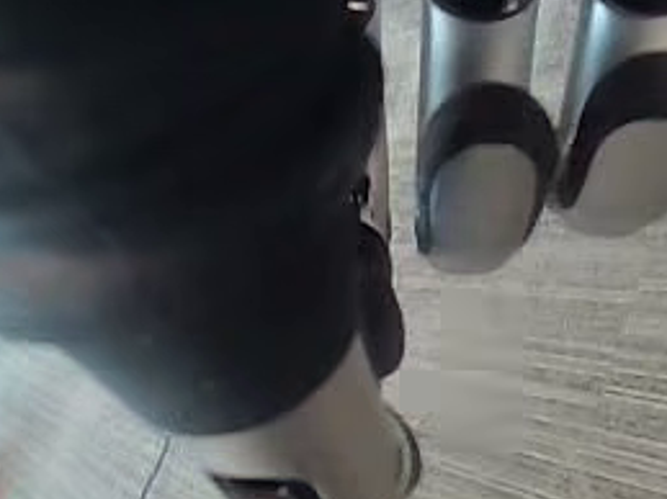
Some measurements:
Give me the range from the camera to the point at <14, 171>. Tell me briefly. Relative to the camera, the point at <14, 171> sits at a depth of 5.8 cm.
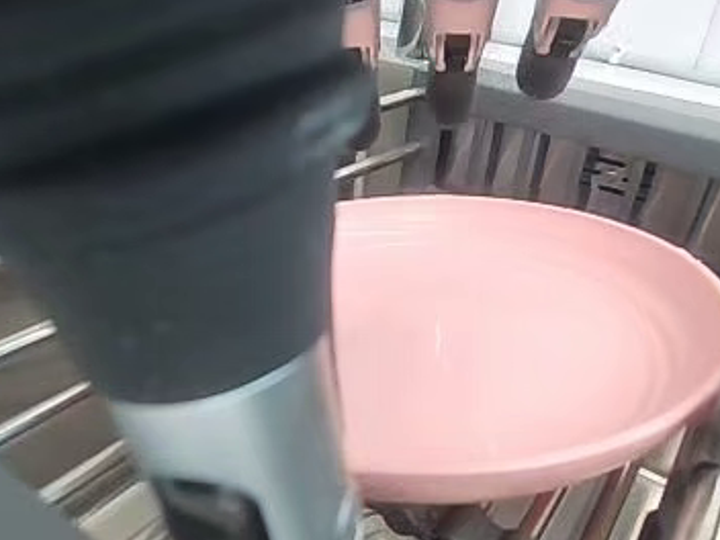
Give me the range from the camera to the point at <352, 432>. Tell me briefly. Relative to the camera, the point at <352, 432> sits at a depth of 18.9 cm.
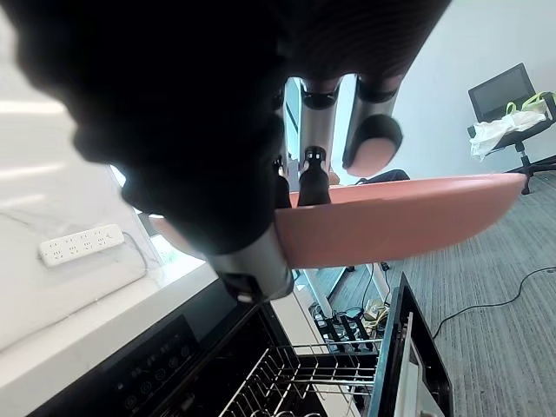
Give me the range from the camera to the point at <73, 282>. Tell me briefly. Relative to the camera, the point at <73, 282> sits at a depth of 69.4 cm.
